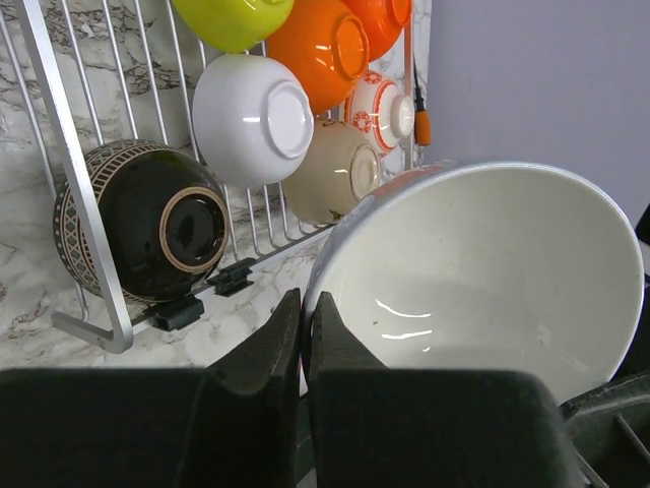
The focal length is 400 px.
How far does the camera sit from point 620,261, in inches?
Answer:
Roughly 6 inches
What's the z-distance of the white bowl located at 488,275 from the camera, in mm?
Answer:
Roughly 177 millimeters
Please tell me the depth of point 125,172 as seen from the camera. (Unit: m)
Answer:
Roughly 0.23 meters
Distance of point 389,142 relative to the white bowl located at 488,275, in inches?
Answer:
Roughly 13 inches
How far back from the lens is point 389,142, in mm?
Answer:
Roughly 477 millimeters
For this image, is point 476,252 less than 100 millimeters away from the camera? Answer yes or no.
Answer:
No
